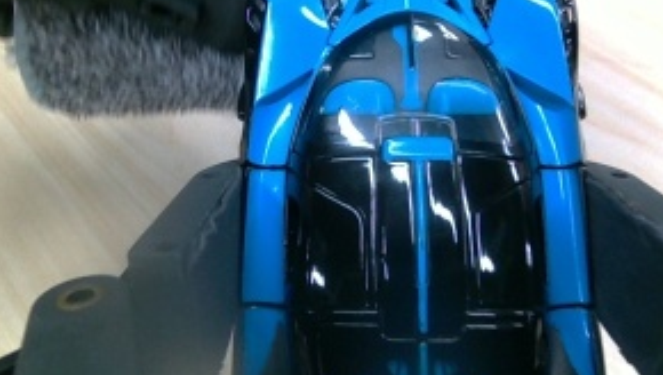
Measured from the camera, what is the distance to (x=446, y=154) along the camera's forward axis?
2.90 inches

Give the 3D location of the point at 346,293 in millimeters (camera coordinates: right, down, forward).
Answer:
(2, 16, 74)

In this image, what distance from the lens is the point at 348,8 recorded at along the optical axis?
0.09 metres

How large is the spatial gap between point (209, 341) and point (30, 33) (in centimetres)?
11.1

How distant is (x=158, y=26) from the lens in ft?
0.45

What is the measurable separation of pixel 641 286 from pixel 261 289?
5.5cm

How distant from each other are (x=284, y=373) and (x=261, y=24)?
0.192 feet

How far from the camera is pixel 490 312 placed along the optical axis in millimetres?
72

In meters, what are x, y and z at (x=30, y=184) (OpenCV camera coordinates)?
(-0.135, -0.002, 0.232)

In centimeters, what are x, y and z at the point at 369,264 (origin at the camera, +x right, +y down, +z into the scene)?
(0.6, 1.1, 7.4)

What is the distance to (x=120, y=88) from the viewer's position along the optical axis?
0.15m

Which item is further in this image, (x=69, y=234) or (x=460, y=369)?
(x=69, y=234)

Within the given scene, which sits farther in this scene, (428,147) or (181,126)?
(181,126)

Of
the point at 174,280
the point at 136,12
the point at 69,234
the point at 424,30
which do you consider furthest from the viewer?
the point at 69,234

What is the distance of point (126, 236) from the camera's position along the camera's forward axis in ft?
0.70

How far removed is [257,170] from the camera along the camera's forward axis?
0.264 feet

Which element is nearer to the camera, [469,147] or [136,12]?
[469,147]

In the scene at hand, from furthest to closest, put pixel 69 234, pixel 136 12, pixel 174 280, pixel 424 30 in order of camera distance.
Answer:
1. pixel 69 234
2. pixel 136 12
3. pixel 424 30
4. pixel 174 280

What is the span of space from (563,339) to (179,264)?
55 millimetres

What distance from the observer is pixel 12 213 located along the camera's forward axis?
227mm

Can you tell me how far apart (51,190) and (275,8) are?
184 mm

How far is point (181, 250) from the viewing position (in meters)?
0.06

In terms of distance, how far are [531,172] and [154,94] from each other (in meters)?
0.11
